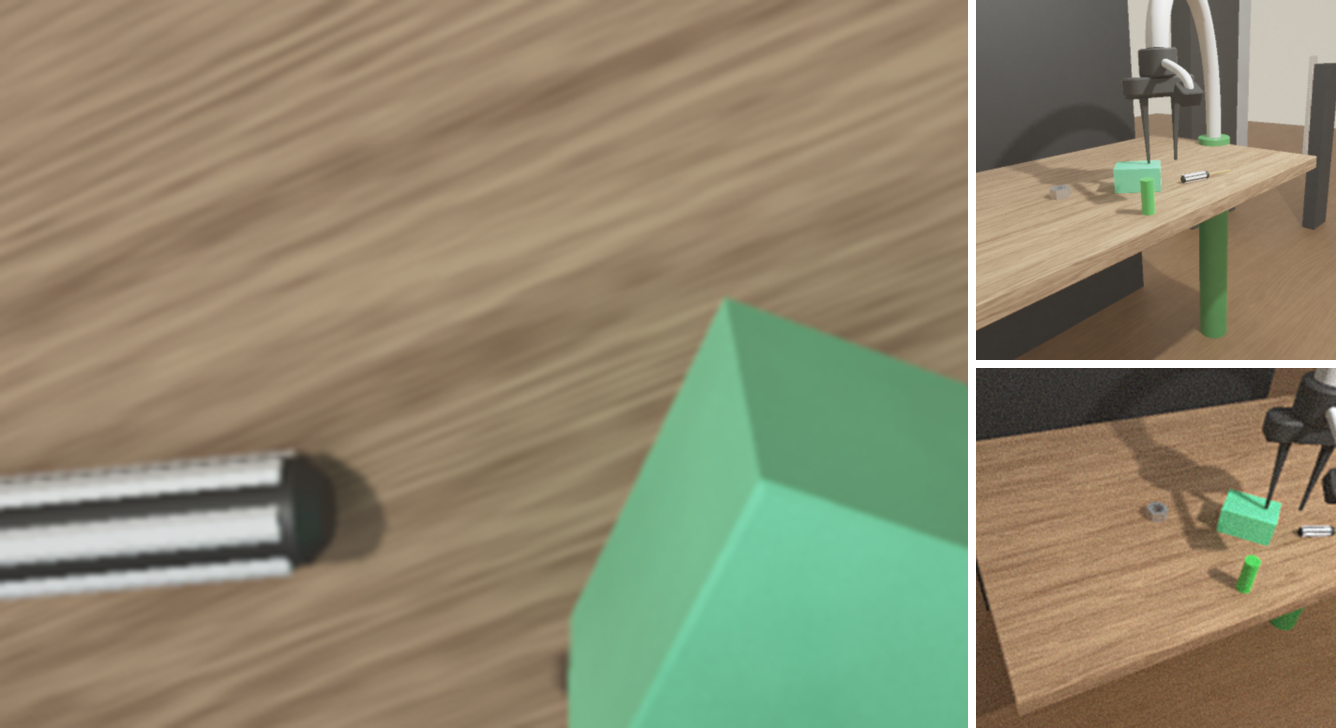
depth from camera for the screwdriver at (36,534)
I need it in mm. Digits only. 192
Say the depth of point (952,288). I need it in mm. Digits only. 182
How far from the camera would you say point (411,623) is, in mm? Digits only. 215
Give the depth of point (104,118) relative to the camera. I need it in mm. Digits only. 180
